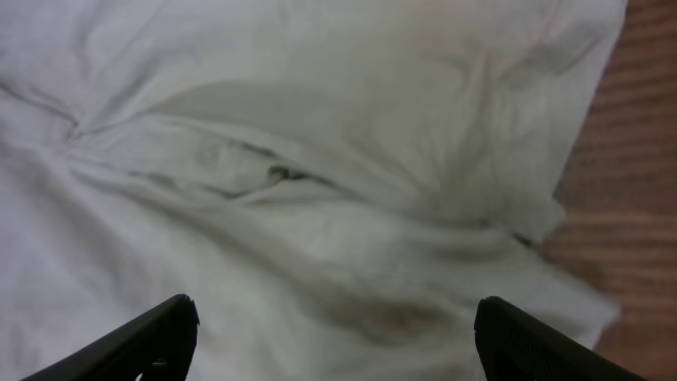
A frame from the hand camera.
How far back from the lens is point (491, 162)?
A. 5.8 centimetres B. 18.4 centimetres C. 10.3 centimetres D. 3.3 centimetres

B. 18.4 centimetres

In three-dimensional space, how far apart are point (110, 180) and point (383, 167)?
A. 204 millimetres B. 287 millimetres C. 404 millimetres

A. 204 millimetres

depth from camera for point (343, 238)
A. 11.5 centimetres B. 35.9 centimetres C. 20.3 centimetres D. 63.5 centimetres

C. 20.3 centimetres

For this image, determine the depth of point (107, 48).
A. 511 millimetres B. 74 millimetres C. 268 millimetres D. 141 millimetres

C. 268 millimetres

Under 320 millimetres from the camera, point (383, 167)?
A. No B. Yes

B. Yes

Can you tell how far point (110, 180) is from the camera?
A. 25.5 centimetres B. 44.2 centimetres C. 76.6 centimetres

A. 25.5 centimetres

